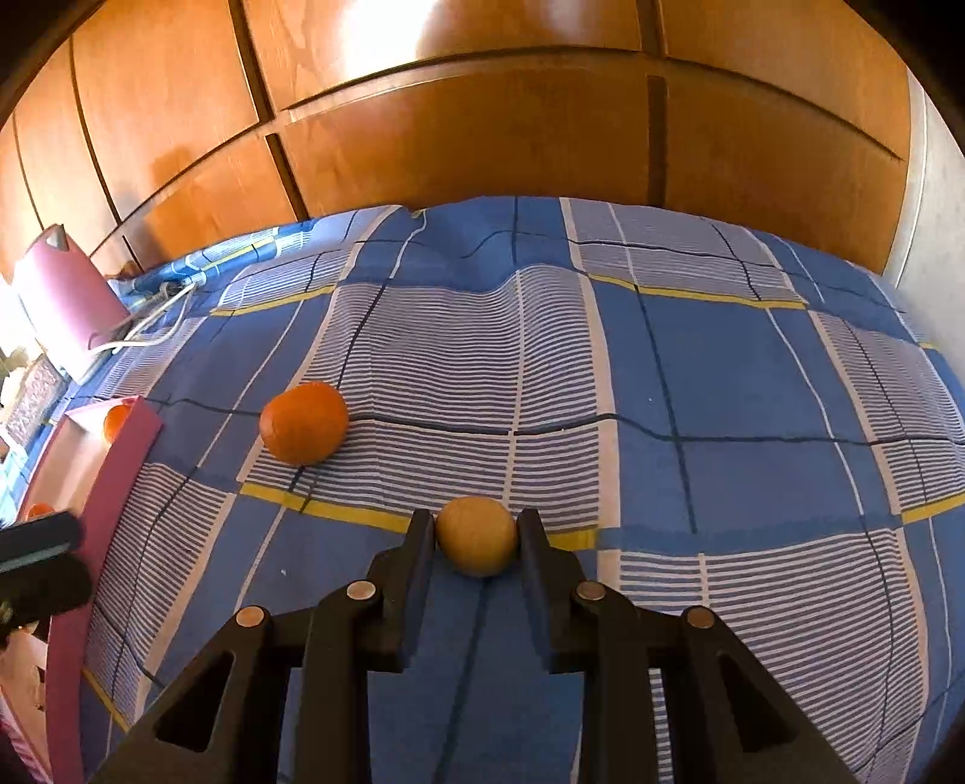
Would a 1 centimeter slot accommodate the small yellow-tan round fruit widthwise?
No

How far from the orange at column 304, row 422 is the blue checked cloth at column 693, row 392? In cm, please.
17.4 centimeters

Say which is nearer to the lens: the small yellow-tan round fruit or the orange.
The small yellow-tan round fruit

